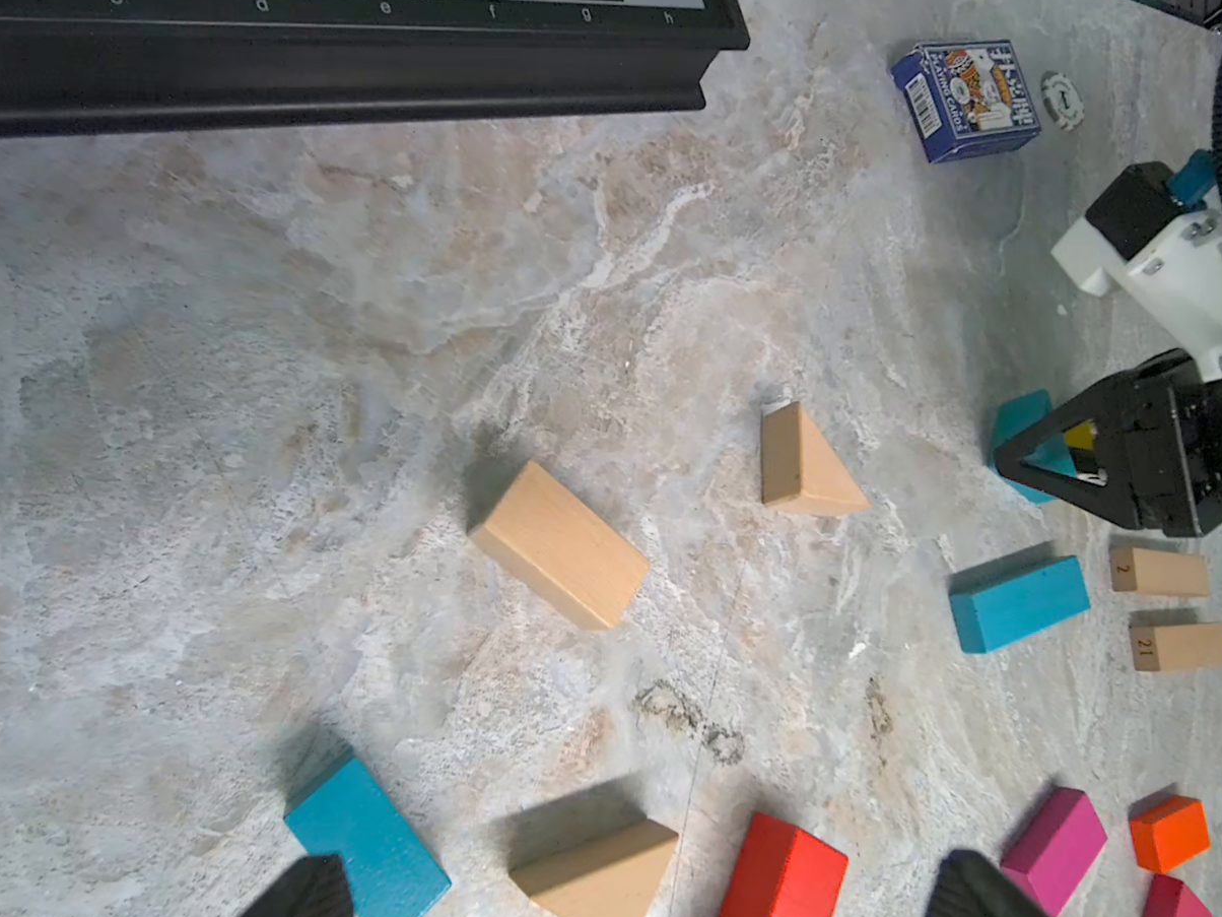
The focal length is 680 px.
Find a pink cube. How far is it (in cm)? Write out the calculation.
Position in the image: (1048, 861)
Edge pixels: (1029, 825), (1088, 870)
Apparent span = √((1088 - 1029)² + (870 - 825)²) = 74 px
Physical span ≈ 3.6 cm
Depth = focal length × physical span / apparent span = 680 × 3.6 / 74 = 33.1 cm
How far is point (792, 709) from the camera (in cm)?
30.3
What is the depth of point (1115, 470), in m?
0.329
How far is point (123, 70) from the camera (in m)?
0.215
